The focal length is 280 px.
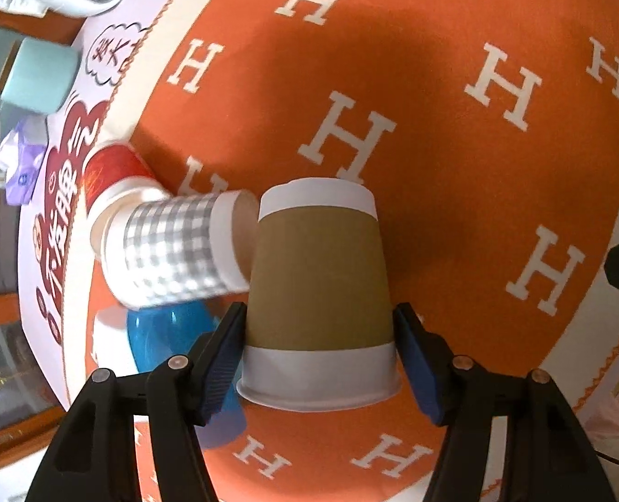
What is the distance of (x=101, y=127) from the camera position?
233mm

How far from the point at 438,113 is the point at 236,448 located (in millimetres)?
322

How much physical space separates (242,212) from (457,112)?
0.138 m

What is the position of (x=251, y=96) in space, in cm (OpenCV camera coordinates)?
(-4.2, -10.7, 17.4)

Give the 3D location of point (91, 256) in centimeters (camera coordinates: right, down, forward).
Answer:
(-25.1, 1.1, 25.4)

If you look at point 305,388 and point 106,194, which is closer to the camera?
point 305,388

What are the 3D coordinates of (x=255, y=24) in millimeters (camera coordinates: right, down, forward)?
(-45, -177, 167)

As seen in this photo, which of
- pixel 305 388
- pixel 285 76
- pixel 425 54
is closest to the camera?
pixel 305 388

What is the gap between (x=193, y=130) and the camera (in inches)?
7.53

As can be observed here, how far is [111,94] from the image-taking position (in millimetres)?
227

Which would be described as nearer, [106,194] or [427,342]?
[427,342]

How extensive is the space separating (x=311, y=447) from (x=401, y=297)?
0.492 ft

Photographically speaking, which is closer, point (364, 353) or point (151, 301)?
point (364, 353)

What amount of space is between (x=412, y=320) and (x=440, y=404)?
0.042 meters

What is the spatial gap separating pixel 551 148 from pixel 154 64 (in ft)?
1.109

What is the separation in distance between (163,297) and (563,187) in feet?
0.828

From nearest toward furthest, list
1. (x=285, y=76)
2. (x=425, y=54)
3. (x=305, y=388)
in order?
(x=305, y=388) → (x=425, y=54) → (x=285, y=76)

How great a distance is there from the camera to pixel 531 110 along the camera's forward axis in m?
0.120

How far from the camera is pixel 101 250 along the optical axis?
0.446 ft

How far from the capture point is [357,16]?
5.68 inches

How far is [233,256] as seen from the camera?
13.0cm

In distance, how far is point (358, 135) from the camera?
157 millimetres

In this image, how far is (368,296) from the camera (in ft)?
0.332
